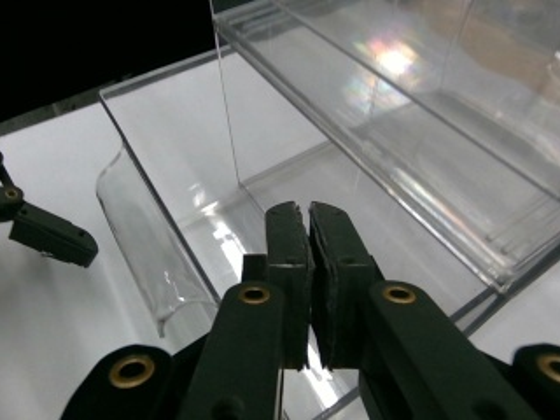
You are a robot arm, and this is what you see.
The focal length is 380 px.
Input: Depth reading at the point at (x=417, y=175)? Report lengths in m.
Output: 0.101 m
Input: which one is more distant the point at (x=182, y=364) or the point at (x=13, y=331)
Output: The point at (x=13, y=331)
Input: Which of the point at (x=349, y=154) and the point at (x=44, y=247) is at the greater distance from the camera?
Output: The point at (x=44, y=247)
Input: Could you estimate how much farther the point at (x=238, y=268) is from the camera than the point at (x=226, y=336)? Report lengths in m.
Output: 0.161 m
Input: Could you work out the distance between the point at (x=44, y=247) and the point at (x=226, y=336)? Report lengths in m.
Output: 0.168 m
